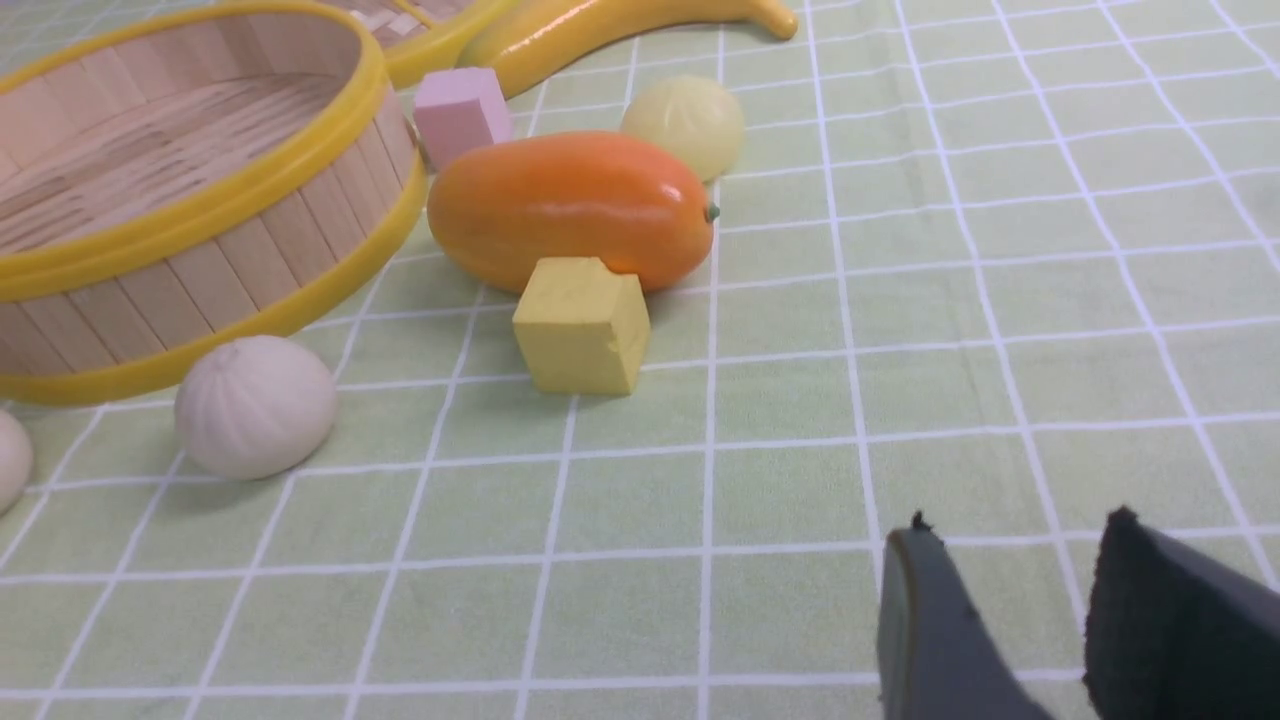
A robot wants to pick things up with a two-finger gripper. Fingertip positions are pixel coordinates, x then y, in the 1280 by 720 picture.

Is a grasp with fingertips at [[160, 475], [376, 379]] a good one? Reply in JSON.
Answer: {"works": true}

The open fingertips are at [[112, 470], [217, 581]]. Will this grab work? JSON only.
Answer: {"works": false, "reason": "misses"}

